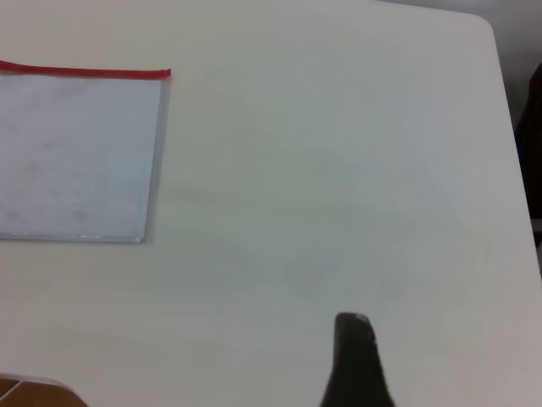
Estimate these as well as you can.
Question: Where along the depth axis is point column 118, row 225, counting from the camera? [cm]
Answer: 52.4 centimetres.

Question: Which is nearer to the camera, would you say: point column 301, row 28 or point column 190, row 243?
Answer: Point column 190, row 243.

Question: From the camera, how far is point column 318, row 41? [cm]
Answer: 68.9 centimetres.

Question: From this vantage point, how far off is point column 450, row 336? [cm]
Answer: 49.0 centimetres.

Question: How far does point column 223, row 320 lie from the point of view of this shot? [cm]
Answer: 48.0 centimetres.

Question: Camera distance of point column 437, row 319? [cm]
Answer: 49.8 centimetres.

